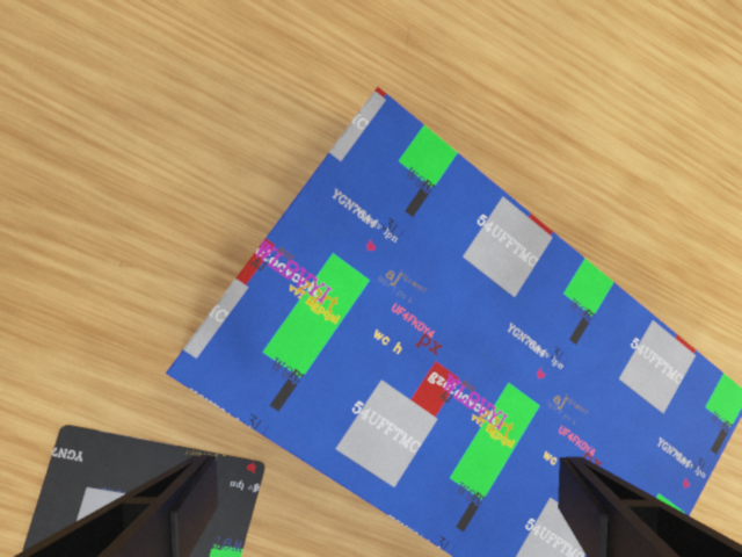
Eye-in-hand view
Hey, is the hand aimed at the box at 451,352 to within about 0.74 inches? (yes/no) no
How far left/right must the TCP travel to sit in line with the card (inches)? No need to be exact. 4 left
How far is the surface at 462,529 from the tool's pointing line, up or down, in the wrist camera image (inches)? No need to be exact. 2 down
